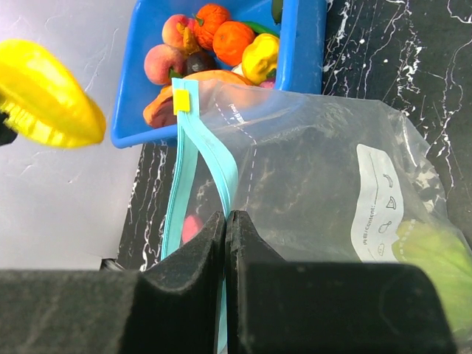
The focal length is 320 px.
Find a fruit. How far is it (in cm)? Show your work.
Pixel: (165, 58)
Endpoints: (144, 64), (184, 64)
Apparent size = 184 − 144 = 40 px
Actual size ≈ 7.1 cm
Depth = focal length × actual size ÷ apparent size = 320 × 7.1 ÷ 40 = 56.8 cm
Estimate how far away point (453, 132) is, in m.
0.326
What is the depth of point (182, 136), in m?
0.175
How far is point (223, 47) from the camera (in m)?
0.523
